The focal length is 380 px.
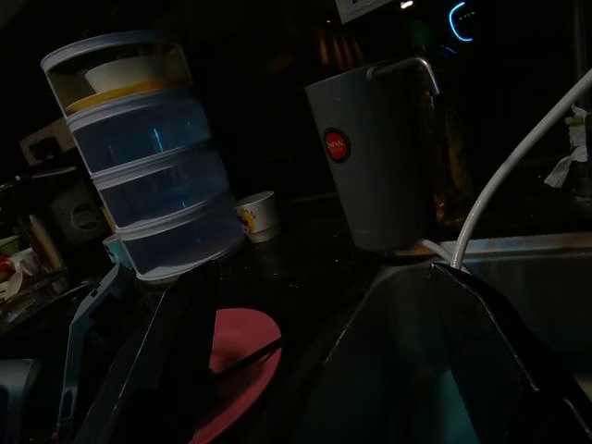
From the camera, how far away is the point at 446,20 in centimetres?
49.6

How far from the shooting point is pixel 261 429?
29.8 cm

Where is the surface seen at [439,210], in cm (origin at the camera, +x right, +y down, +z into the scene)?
(19.9, -0.3, 51.4)

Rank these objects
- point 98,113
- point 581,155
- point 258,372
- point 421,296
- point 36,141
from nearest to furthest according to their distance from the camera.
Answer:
point 258,372 → point 581,155 → point 421,296 → point 98,113 → point 36,141

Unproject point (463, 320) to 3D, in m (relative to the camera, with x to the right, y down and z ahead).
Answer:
(0.039, 0.026, 0.087)

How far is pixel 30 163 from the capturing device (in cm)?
108.4

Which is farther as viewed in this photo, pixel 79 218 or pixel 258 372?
pixel 79 218

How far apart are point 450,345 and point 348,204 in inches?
16.95

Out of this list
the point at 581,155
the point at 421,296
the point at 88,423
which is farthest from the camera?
the point at 421,296

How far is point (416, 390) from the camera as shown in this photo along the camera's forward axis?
0.503 meters

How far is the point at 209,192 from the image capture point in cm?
68.5

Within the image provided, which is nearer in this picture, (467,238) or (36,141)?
(467,238)

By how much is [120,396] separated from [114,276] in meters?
0.228

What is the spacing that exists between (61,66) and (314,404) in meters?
0.597

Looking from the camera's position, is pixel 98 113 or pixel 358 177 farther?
pixel 98 113

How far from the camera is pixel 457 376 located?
0.086m

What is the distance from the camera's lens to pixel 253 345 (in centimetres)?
37.0

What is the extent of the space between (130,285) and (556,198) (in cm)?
50.2

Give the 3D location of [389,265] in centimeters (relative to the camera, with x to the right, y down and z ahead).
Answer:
(13.0, 7.4, 51.8)

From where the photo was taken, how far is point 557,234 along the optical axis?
42.2cm

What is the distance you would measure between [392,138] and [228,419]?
352 mm

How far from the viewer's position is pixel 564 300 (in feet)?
1.367

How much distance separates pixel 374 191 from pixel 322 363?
0.223 meters
